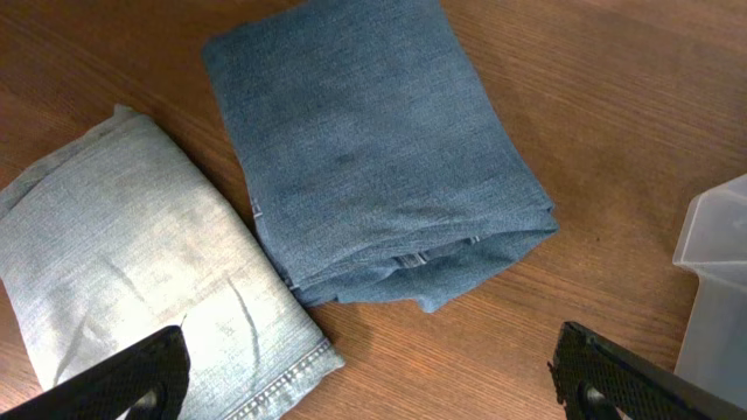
Q1. Please say if the light denim at pixel (133, 258) is on the left or right of the tool.
A1. Left.

Q2. How far in the gripper's pointing direction does the light denim at pixel (133, 258) lie beyond the fingertips?
A2. Approximately 0.148 m.

